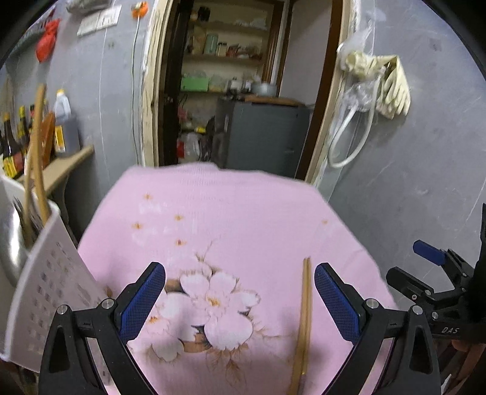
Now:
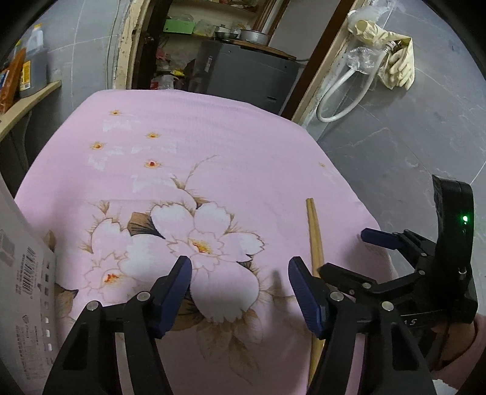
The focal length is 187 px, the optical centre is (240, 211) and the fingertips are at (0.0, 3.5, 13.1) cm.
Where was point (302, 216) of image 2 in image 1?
[298, 275]
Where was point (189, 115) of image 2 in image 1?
[206, 196]
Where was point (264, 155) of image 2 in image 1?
[267, 225]
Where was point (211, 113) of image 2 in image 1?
[224, 191]
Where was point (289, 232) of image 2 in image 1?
[283, 289]
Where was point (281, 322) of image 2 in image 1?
[267, 353]
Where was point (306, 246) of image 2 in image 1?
[298, 300]
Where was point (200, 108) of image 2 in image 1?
[214, 188]
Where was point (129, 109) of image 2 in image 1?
[158, 193]
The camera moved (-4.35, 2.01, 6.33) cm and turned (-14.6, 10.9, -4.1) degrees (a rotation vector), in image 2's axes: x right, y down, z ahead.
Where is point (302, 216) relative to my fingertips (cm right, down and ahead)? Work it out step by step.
Same point in image 1: (298, 275)
Lens distortion: small
Without the rotation = (298, 275) rotated by (14.6, -10.9, 4.1) degrees = (256, 226)
Disparity in x = 256 - 302 = -46 px
Pixels from centre = 256 - 240 = 16 px
Depth = (focal length * move right - pixels from centre * move ahead) / disparity = (187 * (-4.35) - 16 * 6.33) / (-46) = (-813.45 - 101.28) / (-46) = -914.73 / (-46) = 19.9 cm
Right of the camera: about 7.0 cm
Down from the camera: about 0.5 cm
Offset = (right, down, depth) - fingertips = (7.0, 0.5, 19.9) - (0.0, 3.5, 13.1) = (7.0, -3.0, 6.8) cm
Between the fingers? no
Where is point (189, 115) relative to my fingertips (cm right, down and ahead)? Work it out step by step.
Same point in image 1: (206, 196)
Lens distortion: too large to triangulate
Depth by eye: about 23.1 cm
Right of the camera: about -7.2 cm
Down from the camera: about -13.5 cm
Offset = (right, down, depth) - fingertips = (-7.2, -13.5, 23.1) - (0.0, 3.5, 13.1) = (-7.2, -17.0, 10.0) cm
Between the fingers? no
